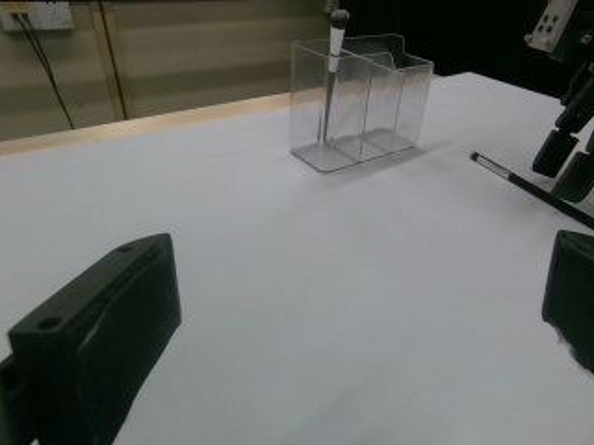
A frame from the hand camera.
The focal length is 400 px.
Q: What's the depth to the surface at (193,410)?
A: 18.0 cm
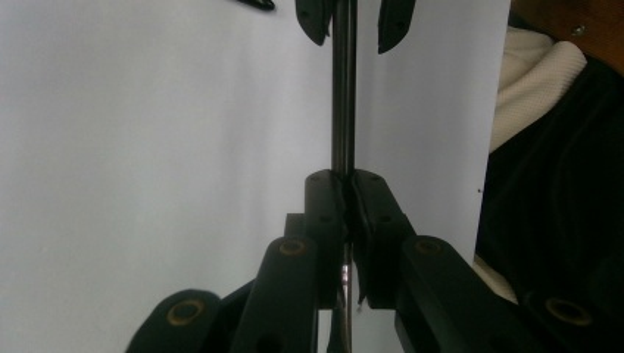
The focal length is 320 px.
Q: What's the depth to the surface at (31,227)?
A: 16.0 cm
